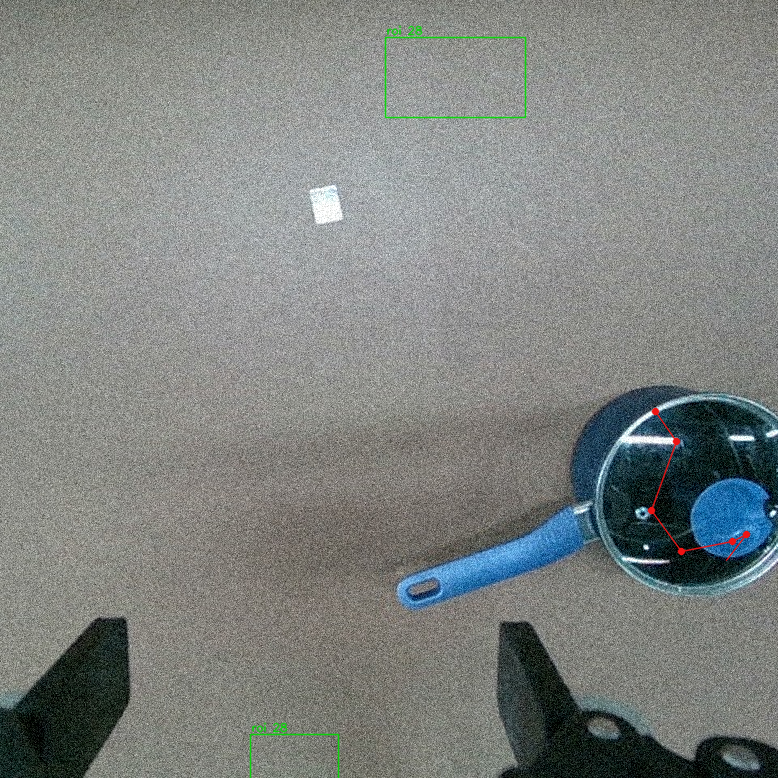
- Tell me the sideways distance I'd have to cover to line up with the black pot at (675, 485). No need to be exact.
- 269 millimetres right
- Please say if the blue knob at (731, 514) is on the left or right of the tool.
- Right
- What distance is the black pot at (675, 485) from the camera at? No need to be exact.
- 506 millimetres
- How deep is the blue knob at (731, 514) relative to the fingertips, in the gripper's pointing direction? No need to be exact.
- 294 millimetres
